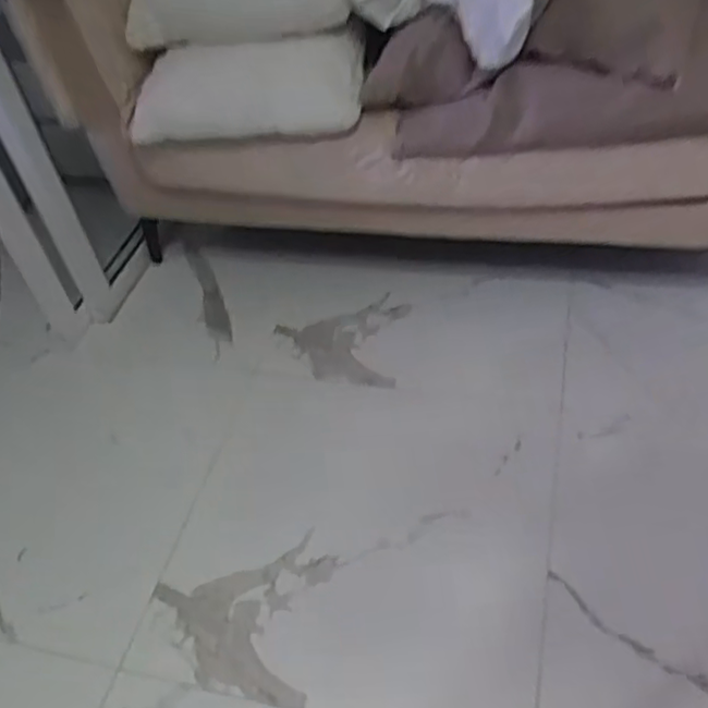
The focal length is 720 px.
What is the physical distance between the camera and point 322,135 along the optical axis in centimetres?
120.4

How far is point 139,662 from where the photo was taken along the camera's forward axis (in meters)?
1.055

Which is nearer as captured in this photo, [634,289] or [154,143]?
[154,143]

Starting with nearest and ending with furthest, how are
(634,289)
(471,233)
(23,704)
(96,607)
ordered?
(23,704)
(96,607)
(471,233)
(634,289)

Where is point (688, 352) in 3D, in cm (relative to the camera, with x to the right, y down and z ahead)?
(66.1, -0.3, 142.5)

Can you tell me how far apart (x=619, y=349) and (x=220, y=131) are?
87.3 cm

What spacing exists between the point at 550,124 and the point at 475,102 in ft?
0.405

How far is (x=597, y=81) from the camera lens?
3.464ft

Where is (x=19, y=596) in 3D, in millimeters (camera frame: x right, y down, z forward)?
(-537, 389, 1158)

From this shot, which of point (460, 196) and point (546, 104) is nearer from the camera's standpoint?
point (546, 104)

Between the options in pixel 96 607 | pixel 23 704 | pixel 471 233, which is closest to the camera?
pixel 23 704

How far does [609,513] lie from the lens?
3.941ft

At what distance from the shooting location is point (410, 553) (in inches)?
44.60

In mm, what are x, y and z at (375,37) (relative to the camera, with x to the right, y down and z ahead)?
(35, -516, 1177)

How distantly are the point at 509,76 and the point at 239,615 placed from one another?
2.949 feet

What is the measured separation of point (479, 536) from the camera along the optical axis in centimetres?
115.6

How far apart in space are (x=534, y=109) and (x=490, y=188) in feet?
0.549

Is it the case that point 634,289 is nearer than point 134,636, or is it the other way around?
point 134,636

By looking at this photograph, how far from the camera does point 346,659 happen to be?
3.405 ft

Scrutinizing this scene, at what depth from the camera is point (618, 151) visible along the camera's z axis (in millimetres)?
1137

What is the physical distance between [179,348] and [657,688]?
3.612ft

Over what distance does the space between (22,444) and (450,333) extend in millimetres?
908

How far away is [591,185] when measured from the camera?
1.204 meters
